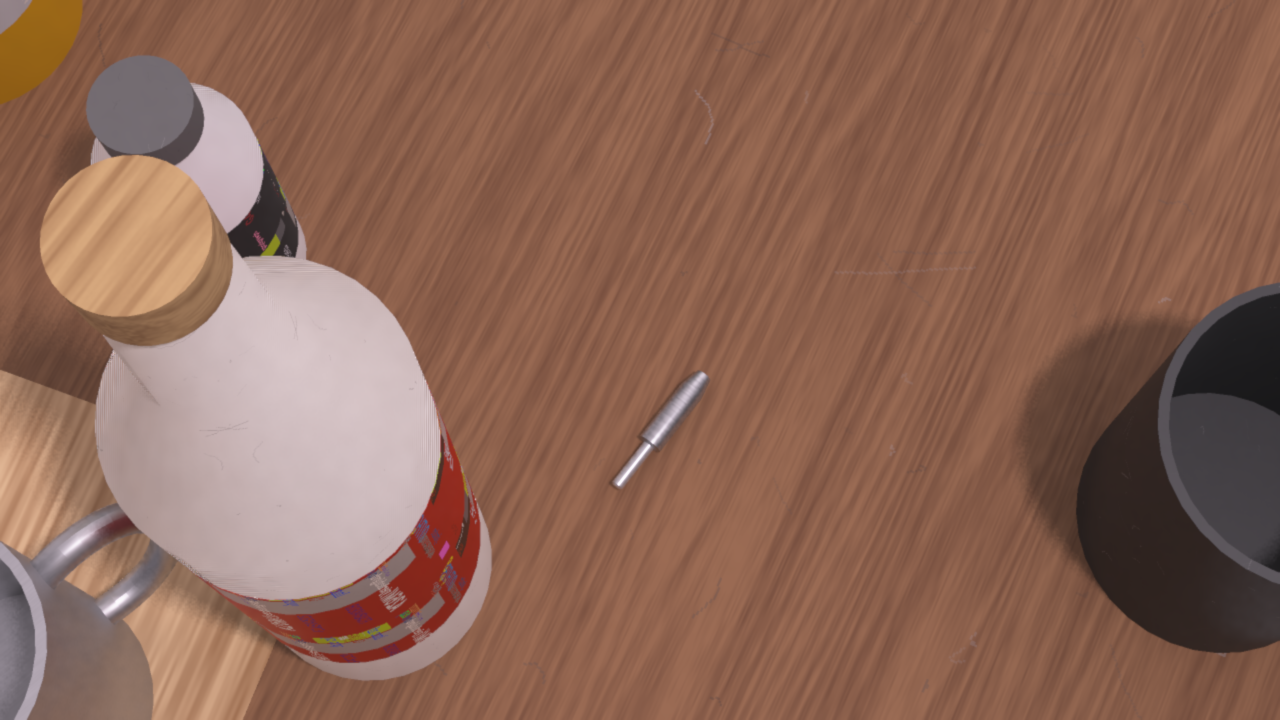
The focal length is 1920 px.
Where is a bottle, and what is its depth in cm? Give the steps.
Location: (269, 427)
Edge pixels: (156, 543), (362, 286)
Size in pixels = sqrt((362 - 156)**2 + (543 - 286)**2) = 329 px
Real size ~ 7.5 cm
Depth = focal length * real size / size in pixels = 1920 * 7.5 / 329 = 43.8 cm
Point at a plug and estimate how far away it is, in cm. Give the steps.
Location: (665, 423)
Edge pixels: (616, 486), (704, 374)
Size in pixels = sqrt((704 - 616)**2 + (486 - 374)**2) = 142 px
Real size ~ 4.7 cm
Depth = focal length * real size / size in pixels = 1920 * 4.7 / 142 = 63.5 cm
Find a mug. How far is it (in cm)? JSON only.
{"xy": [75, 628], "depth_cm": 53.6}
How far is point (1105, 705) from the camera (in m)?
0.607
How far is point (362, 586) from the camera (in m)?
0.477
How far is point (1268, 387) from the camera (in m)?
0.614
